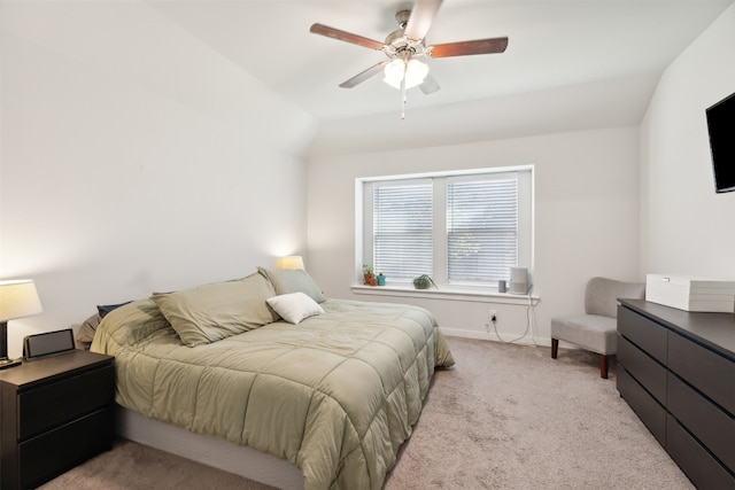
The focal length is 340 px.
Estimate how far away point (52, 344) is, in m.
1.980
